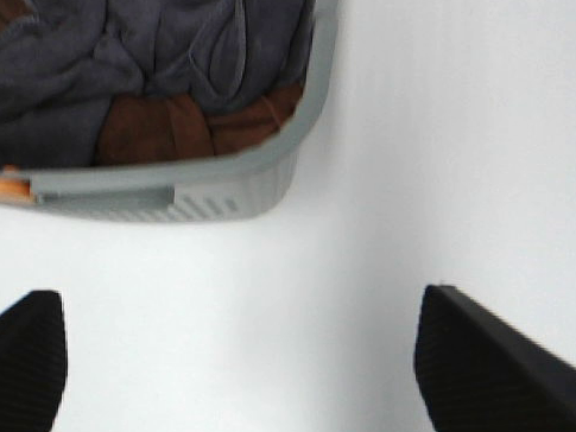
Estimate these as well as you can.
Prompt: which way to nudge the arm for the towel at <124, 36>, left or right
Response: Left.

Prompt: What's the forward offset of the towel at <124, 36> from the fingertips along the tool axis? Roughly is fine. Spell it out.
Response: Thirty-two centimetres.

Prompt: Seen from my wrist camera, is the towel at <124, 36> above or below my line, and how far? Roughly is fine. Spell it out.
Response: Two centimetres up.

